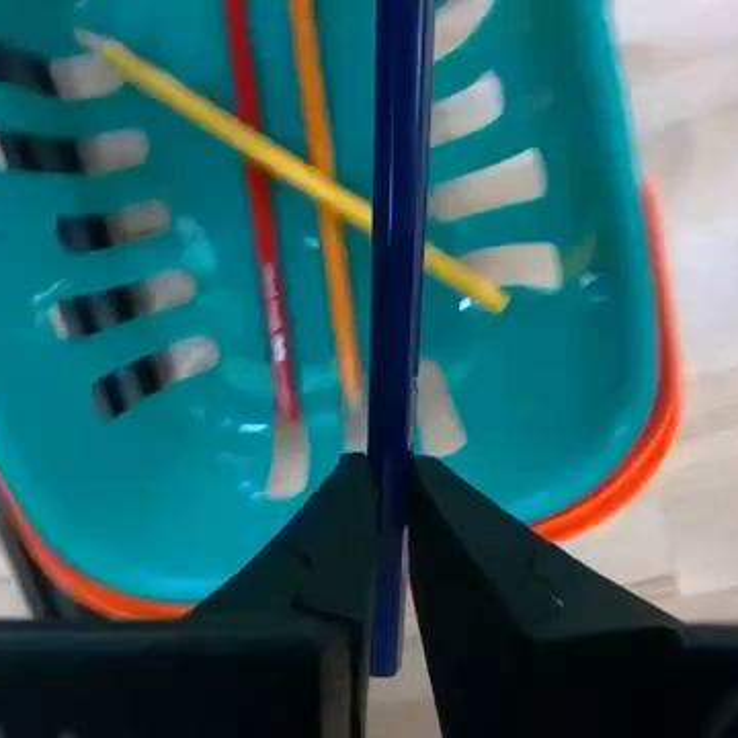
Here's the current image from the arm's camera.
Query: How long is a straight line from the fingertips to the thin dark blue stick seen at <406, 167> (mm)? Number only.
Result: 51
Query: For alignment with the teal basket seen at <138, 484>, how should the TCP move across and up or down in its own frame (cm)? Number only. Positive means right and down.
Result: [-7.0, 4.2]
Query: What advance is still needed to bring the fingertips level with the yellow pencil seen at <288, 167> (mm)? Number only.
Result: 138
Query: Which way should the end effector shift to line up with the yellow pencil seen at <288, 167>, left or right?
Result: left
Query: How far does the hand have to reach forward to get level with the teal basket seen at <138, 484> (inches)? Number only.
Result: 3.0
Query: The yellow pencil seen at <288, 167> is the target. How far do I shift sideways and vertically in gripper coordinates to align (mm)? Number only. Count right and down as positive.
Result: [-29, -45]
